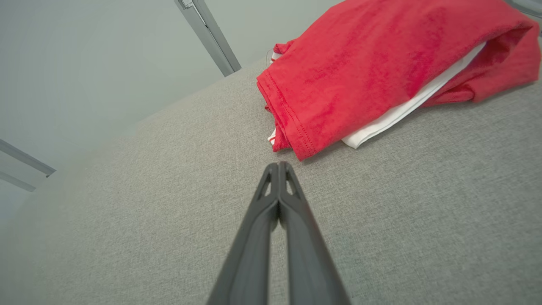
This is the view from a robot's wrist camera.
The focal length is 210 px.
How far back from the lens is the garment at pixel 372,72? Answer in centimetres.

It's about 17.7 centimetres away.

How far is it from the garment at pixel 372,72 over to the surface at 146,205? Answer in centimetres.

It's about 28.2 centimetres.

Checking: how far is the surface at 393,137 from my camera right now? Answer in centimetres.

The surface at 393,137 sits about 17.9 centimetres away.

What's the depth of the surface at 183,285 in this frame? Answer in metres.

0.179 metres or so.

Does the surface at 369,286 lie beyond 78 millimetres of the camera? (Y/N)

Y

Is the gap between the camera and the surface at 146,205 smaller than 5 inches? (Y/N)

N

